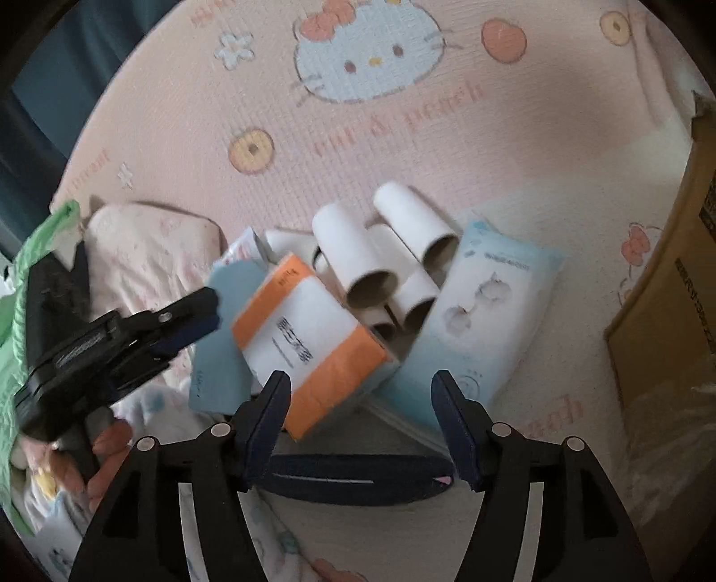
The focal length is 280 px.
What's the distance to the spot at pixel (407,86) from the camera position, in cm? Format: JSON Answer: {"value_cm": 17.4}
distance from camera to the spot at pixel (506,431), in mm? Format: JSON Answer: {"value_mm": 70}
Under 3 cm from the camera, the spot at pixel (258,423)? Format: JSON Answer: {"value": false}
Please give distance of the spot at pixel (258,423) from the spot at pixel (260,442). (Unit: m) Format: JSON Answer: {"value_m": 0.007}
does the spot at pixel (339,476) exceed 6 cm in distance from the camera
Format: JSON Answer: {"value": true}
